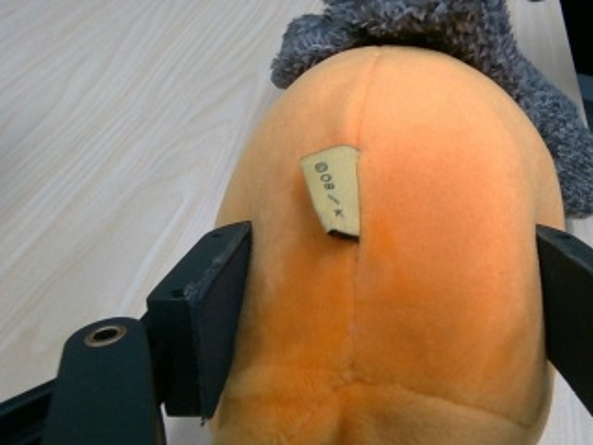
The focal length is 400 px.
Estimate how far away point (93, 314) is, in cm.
18.0
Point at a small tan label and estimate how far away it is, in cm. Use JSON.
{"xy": [330, 164], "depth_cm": 7.5}
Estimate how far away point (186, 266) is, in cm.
7.0
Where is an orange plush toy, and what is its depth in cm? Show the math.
Position in the image: (393, 190)
Opposite edges: (254, 243), (535, 250)
Span in the image = √((535 − 254)² + (250 − 243)²) = 281 px
Physical span ≈ 5.5 cm
Distance from the camera = focal length × physical span ÷ span in the image = 400 × 5.5 ÷ 281 = 7.8 cm
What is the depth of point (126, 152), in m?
0.24
